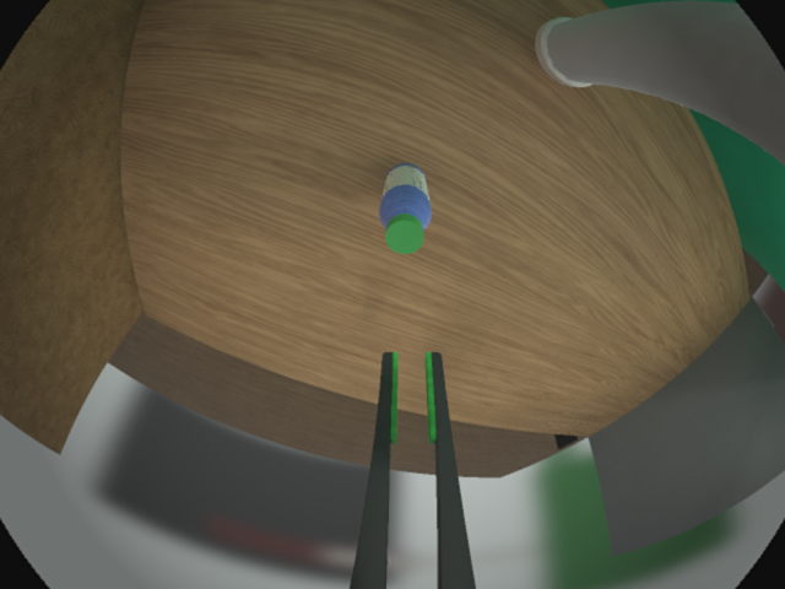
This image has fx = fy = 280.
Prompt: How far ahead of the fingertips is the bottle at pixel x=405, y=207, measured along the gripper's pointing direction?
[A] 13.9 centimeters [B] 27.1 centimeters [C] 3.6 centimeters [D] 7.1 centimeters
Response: A

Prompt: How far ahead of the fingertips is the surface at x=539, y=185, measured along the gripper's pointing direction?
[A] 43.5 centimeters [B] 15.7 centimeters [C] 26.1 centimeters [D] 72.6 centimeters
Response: C

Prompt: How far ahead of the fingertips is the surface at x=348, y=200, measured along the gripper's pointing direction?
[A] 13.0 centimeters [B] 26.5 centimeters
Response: B

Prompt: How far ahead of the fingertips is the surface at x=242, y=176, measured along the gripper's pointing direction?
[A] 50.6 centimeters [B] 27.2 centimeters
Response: B

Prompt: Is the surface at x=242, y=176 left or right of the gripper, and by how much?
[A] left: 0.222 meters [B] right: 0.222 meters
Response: A

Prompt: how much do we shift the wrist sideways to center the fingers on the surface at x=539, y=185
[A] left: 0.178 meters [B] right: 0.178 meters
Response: B

